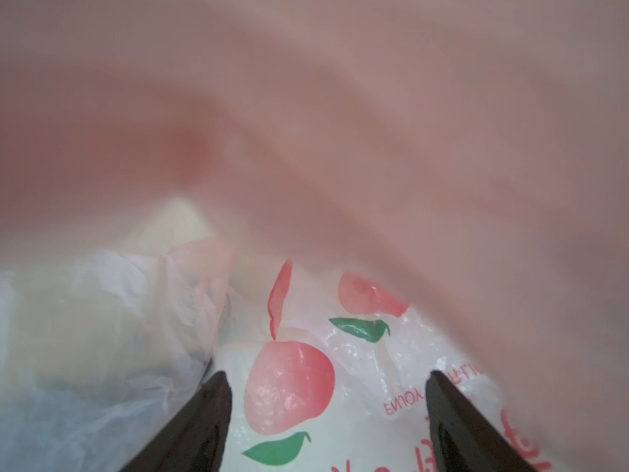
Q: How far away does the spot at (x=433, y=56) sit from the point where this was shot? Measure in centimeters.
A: Around 14.5 cm.
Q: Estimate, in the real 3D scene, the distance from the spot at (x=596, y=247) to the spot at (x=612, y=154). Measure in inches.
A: Around 1.3 in.
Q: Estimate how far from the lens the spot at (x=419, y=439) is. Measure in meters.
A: Around 0.140 m.
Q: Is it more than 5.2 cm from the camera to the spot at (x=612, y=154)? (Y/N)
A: Y.
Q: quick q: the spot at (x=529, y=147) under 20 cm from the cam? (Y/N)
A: Y.
